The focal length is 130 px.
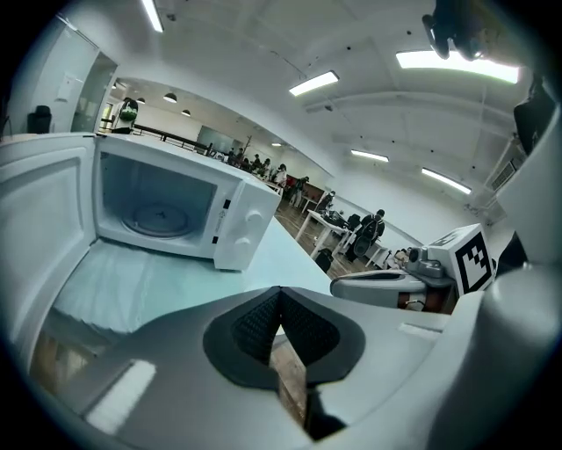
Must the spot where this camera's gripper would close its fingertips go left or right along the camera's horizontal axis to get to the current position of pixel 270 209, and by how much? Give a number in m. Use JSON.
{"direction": "left", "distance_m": 0.032}

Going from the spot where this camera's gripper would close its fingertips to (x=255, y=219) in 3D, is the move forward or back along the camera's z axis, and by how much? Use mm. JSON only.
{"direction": "forward", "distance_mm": 176}

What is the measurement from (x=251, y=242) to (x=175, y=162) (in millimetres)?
242

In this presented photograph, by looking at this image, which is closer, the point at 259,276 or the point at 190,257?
the point at 190,257

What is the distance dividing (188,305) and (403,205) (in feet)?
16.745

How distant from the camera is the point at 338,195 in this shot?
198.61 inches

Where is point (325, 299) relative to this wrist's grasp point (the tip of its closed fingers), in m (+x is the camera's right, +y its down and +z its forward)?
(0.021, -0.004, -0.033)

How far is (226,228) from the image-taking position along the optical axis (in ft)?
0.944

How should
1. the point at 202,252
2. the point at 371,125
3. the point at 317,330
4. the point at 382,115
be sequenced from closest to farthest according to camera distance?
the point at 317,330 < the point at 202,252 < the point at 382,115 < the point at 371,125

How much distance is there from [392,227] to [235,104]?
5748 mm

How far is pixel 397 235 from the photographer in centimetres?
334.6

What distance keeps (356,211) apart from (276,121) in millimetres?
4046

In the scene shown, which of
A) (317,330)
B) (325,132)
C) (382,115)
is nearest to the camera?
(317,330)

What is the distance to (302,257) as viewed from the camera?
63.4 centimetres

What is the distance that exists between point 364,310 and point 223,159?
3127 millimetres

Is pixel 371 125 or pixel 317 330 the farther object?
pixel 371 125

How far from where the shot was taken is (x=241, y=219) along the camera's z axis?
28.4 cm

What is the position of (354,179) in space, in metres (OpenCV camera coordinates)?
(2.813, -1.675, 4.603)

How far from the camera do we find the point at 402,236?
3.217 m

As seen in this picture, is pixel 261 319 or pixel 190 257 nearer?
pixel 261 319

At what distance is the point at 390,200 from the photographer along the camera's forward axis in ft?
11.792

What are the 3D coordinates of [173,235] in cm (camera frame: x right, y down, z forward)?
(-28.6, 3.2, 29.3)

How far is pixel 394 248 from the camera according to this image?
3342 millimetres

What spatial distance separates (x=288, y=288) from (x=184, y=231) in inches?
14.26

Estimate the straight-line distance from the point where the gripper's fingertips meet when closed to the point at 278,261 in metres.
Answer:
0.417

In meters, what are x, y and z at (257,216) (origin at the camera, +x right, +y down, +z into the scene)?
(-0.052, -0.014, 0.284)

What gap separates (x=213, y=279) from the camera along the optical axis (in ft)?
0.993
